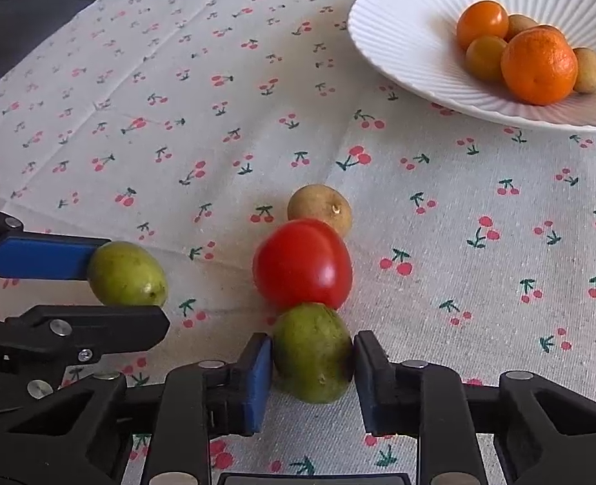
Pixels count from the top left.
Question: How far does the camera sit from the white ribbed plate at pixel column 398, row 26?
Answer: ~27.5 cm

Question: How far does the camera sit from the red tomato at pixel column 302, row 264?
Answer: ~17.3 cm

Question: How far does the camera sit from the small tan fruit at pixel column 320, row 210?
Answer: ~19.7 cm

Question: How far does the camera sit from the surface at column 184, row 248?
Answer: ~22.1 cm

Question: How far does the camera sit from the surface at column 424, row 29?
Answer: ~28.2 cm

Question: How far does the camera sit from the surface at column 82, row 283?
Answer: ~22.1 cm

